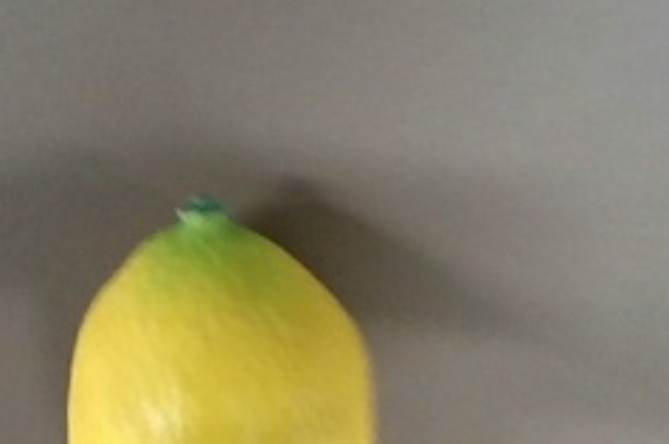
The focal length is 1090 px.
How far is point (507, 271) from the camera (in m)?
0.232
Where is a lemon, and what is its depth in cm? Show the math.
Pixel: (223, 420)
Opposite edges: (68, 434), (371, 412)
Size in pixels = √((371 − 68)² + (434 − 412)²) = 304 px
True size ≈ 5.7 cm
Depth = focal length × true size ÷ size in pixels = 1090 × 5.7 ÷ 304 = 20.4 cm
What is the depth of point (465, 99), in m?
0.216
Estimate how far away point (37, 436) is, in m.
0.273
